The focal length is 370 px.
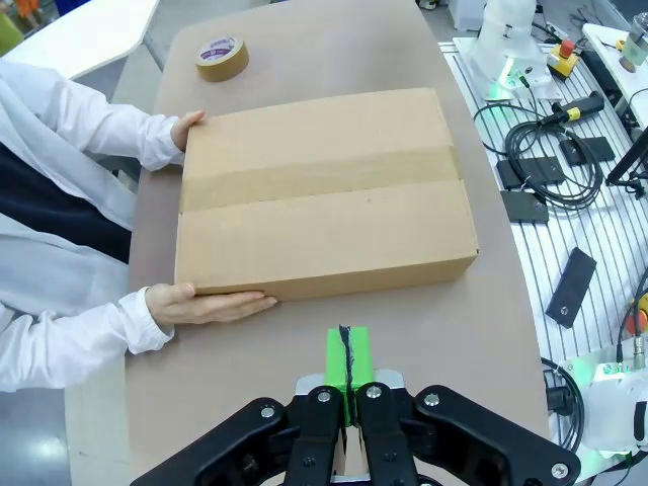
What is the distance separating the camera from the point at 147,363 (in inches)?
18.97

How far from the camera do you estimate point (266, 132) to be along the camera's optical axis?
0.475m

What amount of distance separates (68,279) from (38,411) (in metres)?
1.596

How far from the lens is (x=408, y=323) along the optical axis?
463mm

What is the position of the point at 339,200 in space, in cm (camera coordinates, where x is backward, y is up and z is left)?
(-42.5, 5.3, -2.0)

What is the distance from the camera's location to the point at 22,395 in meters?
1.394

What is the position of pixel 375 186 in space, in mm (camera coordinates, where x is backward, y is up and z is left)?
(-426, 71, -62)

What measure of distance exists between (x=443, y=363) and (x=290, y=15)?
0.780 metres

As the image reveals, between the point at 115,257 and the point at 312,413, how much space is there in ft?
2.140

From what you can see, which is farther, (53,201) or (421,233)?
(53,201)

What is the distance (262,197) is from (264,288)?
0.356ft

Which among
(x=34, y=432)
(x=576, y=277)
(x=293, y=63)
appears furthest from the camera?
(x=34, y=432)

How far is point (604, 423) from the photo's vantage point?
0.407 meters

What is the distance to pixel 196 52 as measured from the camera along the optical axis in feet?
2.383

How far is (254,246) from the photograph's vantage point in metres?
0.418

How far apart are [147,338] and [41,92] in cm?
43.0

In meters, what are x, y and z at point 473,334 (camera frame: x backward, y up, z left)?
(-0.445, -0.115, -0.198)

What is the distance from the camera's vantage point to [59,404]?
1358 mm

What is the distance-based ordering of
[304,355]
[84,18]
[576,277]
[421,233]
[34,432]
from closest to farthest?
[421,233]
[304,355]
[576,277]
[84,18]
[34,432]

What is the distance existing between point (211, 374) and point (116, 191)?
0.396m

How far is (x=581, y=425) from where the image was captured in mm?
447

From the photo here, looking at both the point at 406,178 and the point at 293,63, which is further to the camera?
the point at 293,63

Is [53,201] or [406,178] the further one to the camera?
[53,201]
